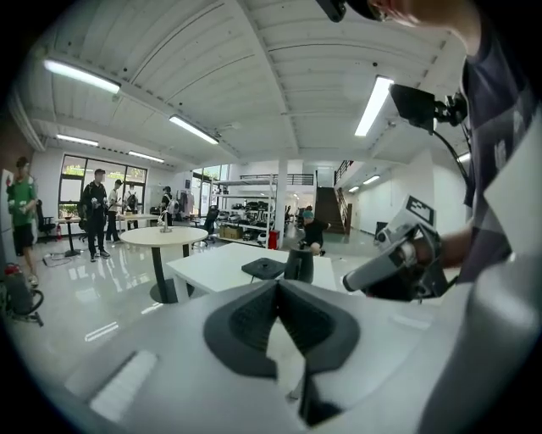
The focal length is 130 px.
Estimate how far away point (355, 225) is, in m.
5.703
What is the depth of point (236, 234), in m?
3.412
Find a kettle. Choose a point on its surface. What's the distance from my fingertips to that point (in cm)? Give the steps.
Where the fingertips would meet: at (282, 275), depth ≈ 11.0 cm
Kettle: at (300, 267), depth ≈ 45.7 cm
Forward = object depth − fingertip depth = 45.7 − 11.0 = 34.7 cm
Right of the fingertips ≈ 9.2 cm
Down from the fingertips ≈ 13.8 cm
Total distance = √(forward² + right² + down²) = √(34.7² + 9.2² + 13.8²) = 38.5 cm
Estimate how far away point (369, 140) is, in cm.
227.2
